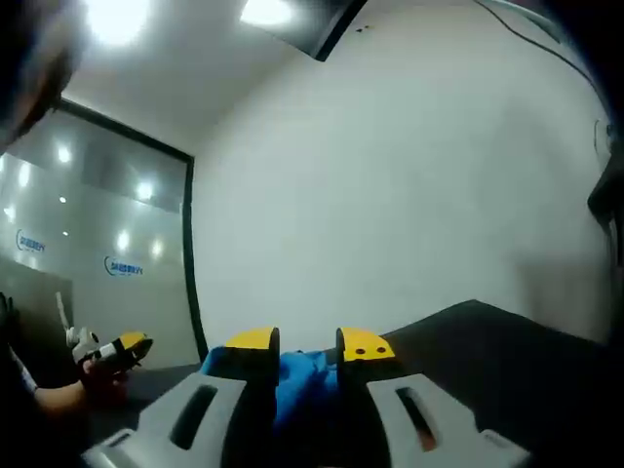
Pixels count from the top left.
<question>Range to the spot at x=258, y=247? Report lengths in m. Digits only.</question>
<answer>0.850</answer>
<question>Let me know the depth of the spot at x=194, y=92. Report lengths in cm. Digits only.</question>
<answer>104.9</answer>
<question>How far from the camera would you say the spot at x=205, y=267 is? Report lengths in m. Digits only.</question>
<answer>1.051</answer>
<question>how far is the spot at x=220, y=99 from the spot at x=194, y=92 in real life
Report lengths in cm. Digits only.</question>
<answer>22.7</answer>
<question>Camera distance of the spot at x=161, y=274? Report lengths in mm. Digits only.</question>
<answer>941</answer>
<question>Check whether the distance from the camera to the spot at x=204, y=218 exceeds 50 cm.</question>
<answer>yes</answer>
